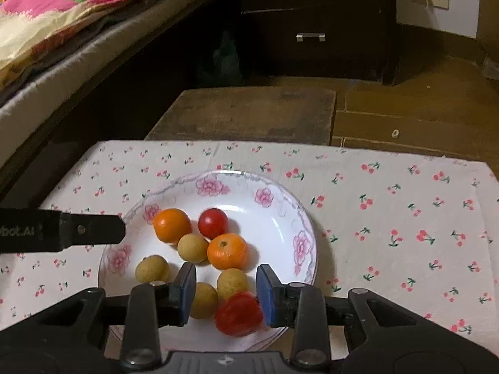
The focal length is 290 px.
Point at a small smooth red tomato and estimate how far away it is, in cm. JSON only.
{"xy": [213, 222], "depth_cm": 25.3}
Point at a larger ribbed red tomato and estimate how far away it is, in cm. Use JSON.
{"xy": [239, 313], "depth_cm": 19.1}
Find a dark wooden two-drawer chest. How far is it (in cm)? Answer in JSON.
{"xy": [312, 9], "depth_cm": 72.2}
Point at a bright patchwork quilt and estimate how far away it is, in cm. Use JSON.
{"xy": [39, 21], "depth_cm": 43.3}
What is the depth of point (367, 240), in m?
0.23
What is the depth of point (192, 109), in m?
0.47
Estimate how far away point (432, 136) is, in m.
0.64
